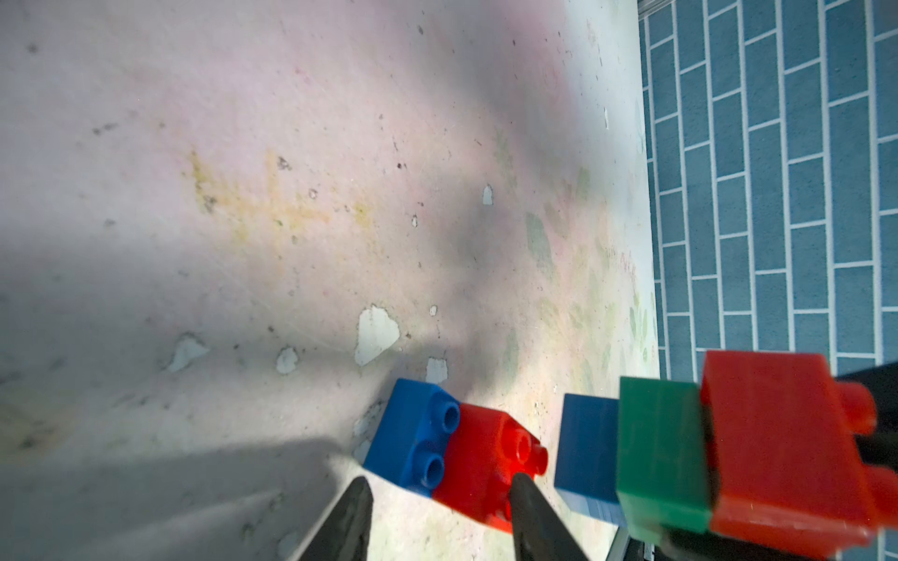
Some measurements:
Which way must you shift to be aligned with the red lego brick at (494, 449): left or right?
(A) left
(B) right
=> (B)
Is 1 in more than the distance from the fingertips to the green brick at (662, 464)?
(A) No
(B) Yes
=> (A)
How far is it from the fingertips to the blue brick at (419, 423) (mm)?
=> 16 mm
